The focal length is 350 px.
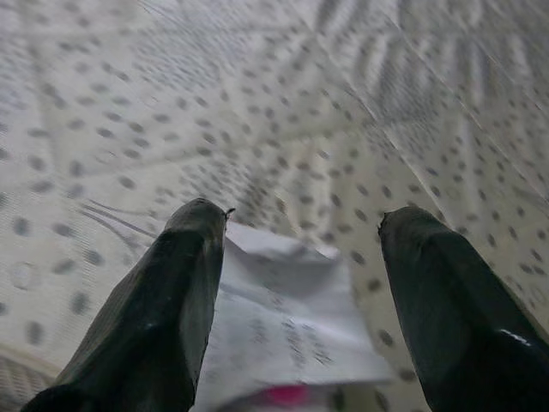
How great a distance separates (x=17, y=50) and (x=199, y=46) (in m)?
0.101

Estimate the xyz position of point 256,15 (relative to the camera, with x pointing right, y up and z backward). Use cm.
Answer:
(-1.4, 14.4, -26.8)

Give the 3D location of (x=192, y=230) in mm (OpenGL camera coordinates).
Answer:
(-19, -6, -78)

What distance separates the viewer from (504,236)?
0.218 metres

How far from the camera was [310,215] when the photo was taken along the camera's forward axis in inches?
7.33

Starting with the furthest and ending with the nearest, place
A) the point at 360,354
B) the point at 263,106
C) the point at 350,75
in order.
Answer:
the point at 350,75 > the point at 263,106 > the point at 360,354

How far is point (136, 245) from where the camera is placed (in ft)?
0.500

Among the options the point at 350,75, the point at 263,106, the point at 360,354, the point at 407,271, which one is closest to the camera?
the point at 407,271

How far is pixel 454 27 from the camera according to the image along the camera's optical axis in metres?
0.356

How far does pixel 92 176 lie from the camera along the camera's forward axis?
0.537 ft

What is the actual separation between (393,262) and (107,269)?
114 millimetres

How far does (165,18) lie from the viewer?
237 millimetres

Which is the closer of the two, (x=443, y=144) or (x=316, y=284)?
(x=316, y=284)

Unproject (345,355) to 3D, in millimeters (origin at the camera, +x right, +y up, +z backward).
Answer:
(25, -54, -123)

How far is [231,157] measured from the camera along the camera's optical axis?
0.629ft

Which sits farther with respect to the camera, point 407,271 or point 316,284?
point 316,284

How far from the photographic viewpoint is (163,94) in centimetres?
20.1

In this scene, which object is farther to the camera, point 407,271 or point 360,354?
point 360,354

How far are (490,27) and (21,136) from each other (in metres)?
0.447

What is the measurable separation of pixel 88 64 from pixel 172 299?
0.189 meters

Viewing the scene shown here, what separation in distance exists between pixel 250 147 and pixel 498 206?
0.170 meters

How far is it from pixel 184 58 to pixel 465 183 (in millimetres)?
203

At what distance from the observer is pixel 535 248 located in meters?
0.220
